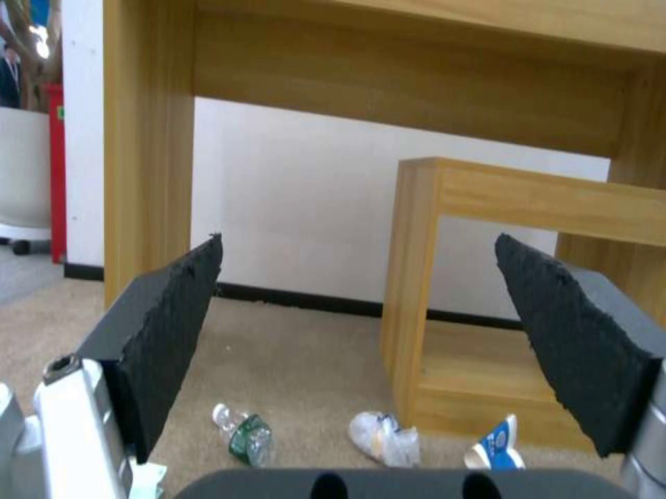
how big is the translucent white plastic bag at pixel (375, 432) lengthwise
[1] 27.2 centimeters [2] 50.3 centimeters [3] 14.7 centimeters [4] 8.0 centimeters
3
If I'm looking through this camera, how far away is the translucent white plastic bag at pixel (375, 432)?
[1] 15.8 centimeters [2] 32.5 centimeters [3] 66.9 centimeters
3
